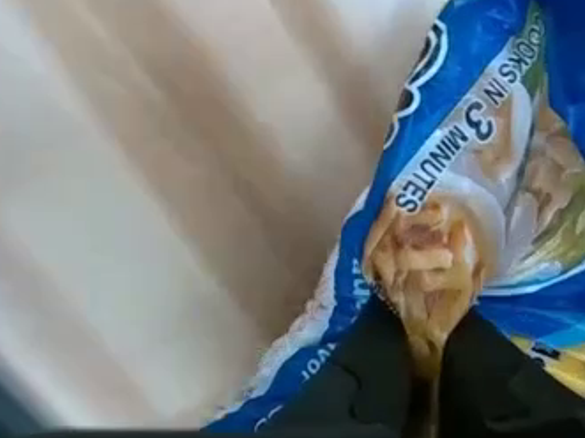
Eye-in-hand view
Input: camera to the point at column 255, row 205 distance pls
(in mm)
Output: 118
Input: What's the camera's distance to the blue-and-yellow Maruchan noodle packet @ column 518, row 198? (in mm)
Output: 104
